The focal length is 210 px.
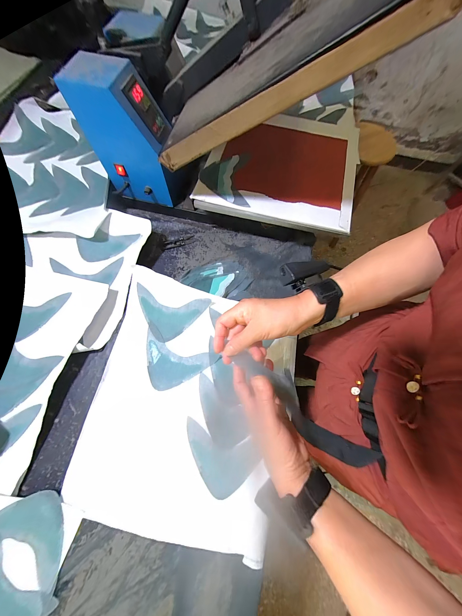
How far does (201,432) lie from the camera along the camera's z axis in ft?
1.421

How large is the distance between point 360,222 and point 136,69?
1522mm

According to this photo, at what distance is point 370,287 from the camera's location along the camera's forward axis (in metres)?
0.274

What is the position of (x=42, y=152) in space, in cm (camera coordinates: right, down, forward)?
(-57.5, -47.6, 63.5)

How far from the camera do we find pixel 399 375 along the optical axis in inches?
8.56

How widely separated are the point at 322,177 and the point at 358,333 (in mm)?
638

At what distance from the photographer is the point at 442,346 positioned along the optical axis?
0.581 feet

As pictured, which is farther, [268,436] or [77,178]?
[77,178]

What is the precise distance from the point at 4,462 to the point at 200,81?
33.16 inches

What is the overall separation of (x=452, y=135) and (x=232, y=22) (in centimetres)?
182.1

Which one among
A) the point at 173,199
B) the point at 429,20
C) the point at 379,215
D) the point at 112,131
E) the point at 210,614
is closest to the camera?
the point at 429,20

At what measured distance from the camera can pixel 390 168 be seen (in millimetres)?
1495

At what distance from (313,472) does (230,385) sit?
0.787 feet

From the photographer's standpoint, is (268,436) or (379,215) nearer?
(268,436)

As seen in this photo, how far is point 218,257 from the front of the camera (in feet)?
1.893

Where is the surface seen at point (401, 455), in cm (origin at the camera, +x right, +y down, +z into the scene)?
(16.0, 13.9, 19.5)

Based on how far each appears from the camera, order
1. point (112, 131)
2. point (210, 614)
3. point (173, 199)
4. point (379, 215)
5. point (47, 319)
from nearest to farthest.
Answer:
point (210, 614) → point (112, 131) → point (47, 319) → point (173, 199) → point (379, 215)

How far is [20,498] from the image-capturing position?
0.380 meters

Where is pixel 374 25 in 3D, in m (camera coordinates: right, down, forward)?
(0.146, -0.288, 0.212)

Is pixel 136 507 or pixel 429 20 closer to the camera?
pixel 429 20

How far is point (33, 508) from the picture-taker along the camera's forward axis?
378 millimetres

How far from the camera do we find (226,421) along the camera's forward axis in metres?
0.440

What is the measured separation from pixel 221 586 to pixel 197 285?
55.6 centimetres
